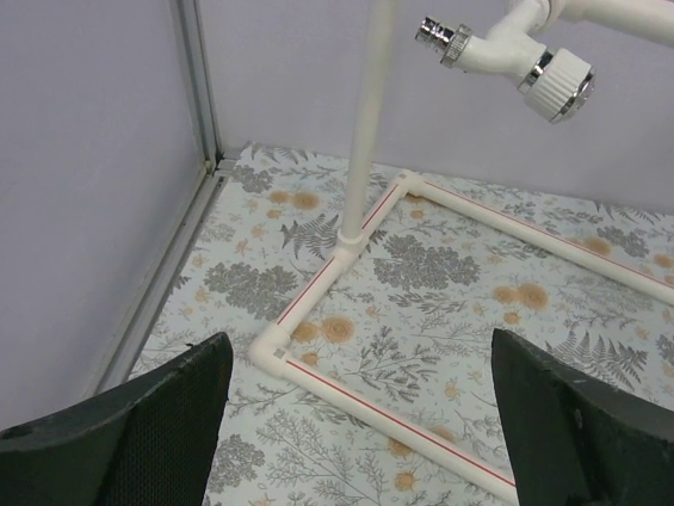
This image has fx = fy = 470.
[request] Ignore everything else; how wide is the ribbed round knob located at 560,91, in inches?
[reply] 1.2 inches
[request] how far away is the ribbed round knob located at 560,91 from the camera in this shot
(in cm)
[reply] 26.9 centimeters
